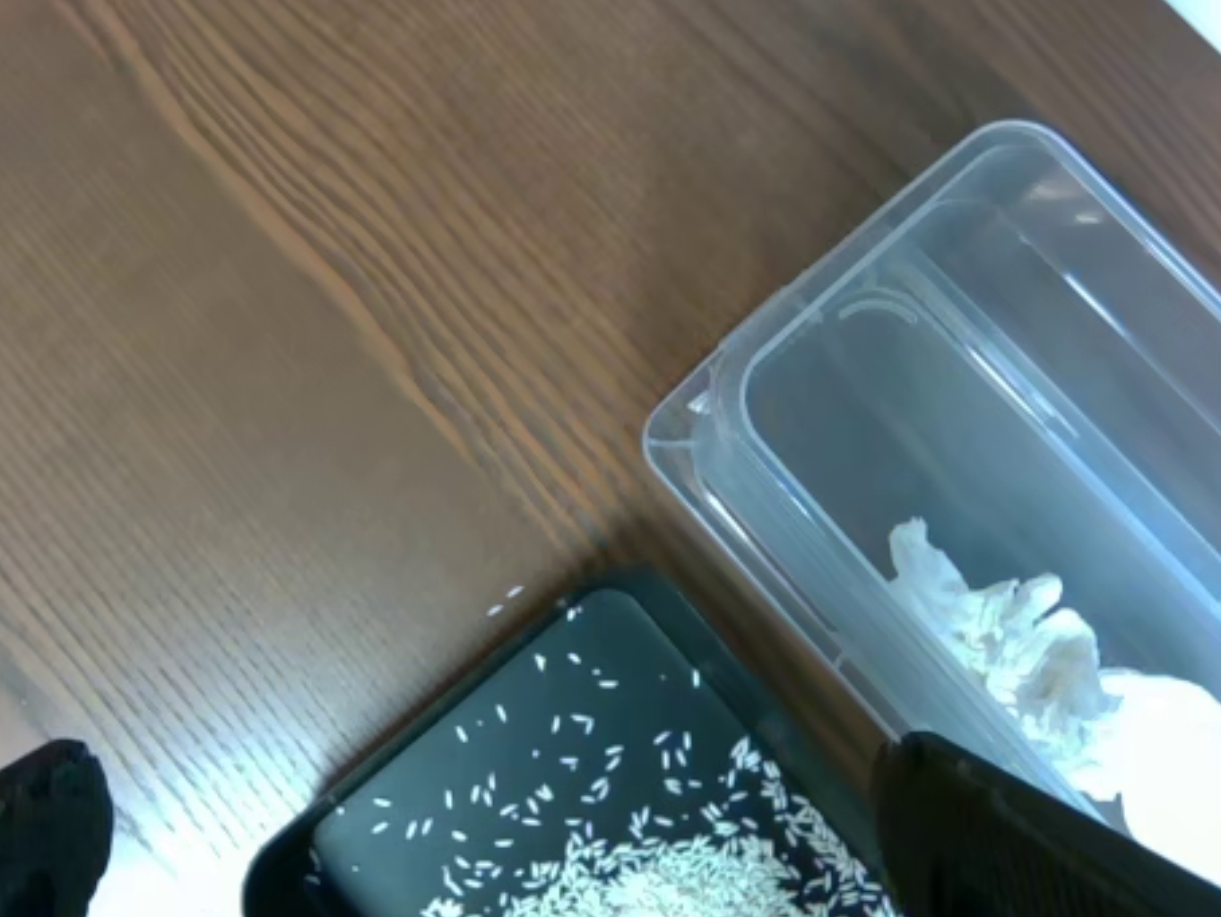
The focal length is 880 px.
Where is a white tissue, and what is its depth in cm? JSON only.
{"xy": [1128, 727], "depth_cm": 29.7}
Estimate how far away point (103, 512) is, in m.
0.354
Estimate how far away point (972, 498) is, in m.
0.350
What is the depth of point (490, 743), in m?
0.336
